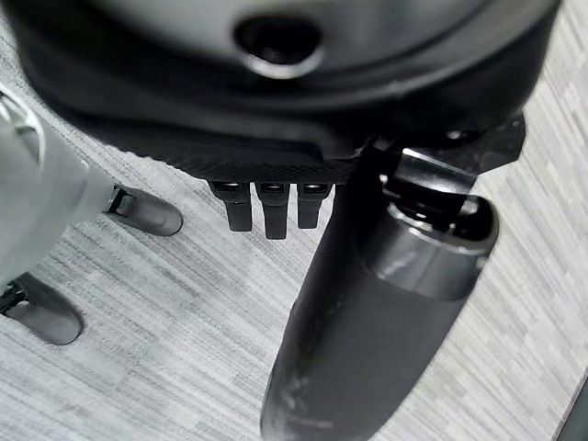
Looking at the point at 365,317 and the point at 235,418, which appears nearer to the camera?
the point at 365,317

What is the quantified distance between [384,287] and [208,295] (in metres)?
0.589

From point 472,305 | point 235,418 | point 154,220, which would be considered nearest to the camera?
point 154,220

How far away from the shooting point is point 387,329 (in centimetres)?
6.2

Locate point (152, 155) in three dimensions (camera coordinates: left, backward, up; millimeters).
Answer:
(38, -69, 19)

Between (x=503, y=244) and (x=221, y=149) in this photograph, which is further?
(x=503, y=244)

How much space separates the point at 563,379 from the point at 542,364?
177mm

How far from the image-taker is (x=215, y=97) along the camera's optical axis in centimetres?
5.1

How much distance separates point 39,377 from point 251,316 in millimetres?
397

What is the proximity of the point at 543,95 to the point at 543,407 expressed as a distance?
1206 mm

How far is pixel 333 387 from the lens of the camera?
0.072 meters

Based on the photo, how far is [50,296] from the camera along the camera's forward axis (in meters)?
0.477

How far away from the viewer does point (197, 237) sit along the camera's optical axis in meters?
0.569

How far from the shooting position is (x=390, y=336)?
0.207ft

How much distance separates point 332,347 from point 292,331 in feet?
0.052

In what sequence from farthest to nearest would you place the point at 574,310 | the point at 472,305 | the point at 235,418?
the point at 574,310 → the point at 472,305 → the point at 235,418

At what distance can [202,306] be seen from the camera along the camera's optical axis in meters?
0.588

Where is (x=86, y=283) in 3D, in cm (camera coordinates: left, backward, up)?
(40.5, -51.3, -9.4)

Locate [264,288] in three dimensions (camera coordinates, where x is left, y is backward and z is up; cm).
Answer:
(9.4, -63.0, -12.7)

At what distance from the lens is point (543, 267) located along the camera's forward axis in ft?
3.367

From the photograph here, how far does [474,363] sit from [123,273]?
1033mm

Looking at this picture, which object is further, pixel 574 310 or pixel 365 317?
pixel 574 310

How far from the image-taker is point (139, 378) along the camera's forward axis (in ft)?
1.840
